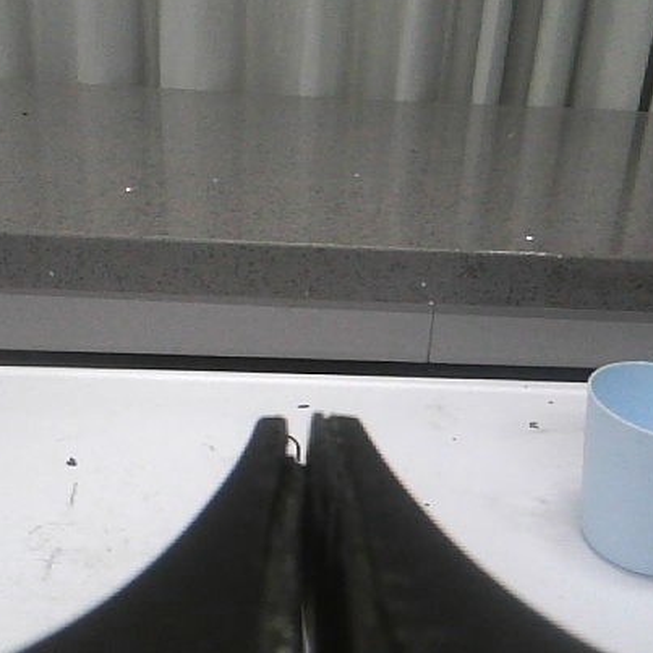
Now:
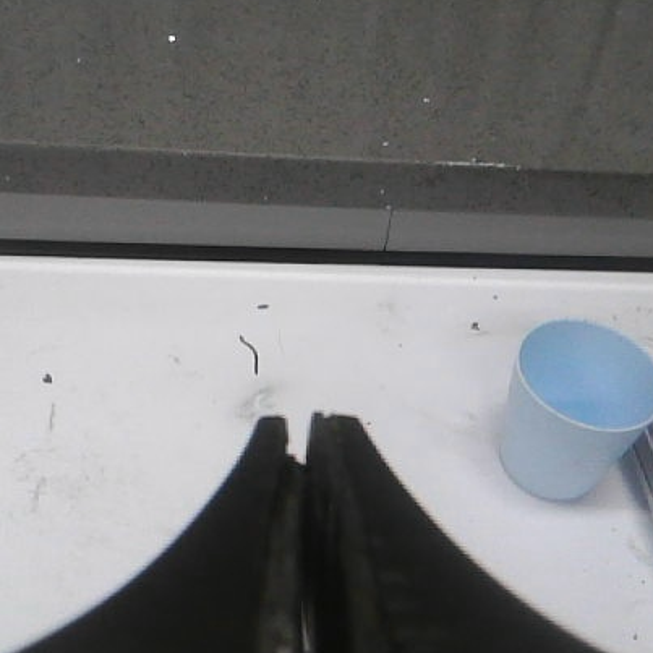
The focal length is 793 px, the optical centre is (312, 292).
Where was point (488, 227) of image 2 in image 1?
[535, 332]
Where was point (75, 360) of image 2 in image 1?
[103, 446]
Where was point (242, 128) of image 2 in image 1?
[283, 229]
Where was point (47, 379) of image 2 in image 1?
[71, 463]
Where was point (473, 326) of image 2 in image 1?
[532, 425]
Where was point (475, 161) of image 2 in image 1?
[515, 250]
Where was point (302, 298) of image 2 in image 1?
[345, 399]
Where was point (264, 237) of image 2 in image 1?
[304, 345]
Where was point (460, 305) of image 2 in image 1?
[515, 408]
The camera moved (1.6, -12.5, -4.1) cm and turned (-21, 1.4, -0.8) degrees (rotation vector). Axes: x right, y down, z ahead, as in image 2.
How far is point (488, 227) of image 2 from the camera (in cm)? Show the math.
In image 1: (535, 332)
Lens distortion: small
Without the rotation = (535, 332) rotated by (21, -1.4, 0.8) degrees = (526, 37)
Parallax in y = 37 - 227 = -190 px
Pixels from centre = 37 - 292 = -255 px
Depth = (focal length · move down - pixels from centre · move ahead) / parallax = (793 · (-12.5) - (-255) · (-4.1)) / (-190) = (-9912.5 - 1045.5) / (-190) = -10958 / (-190) = 57.7 cm
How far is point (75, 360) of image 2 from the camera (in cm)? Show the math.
In image 1: (103, 446)
Lens distortion: small
Without the rotation = (103, 446) rotated by (21, -1.4, 0.8) degrees = (82, 149)
Parallax in y = 149 - 360 = -211 px
Pixels from centre = 149 - 292 = -143 px
Depth = (focal length · move down - pixels from centre · move ahead) / parallax = (793 · (-12.5) - (-143) · (-4.1)) / (-211) = (-9912.5 - 586.3) / (-211) = -10498.8 / (-211) = 49.8 cm
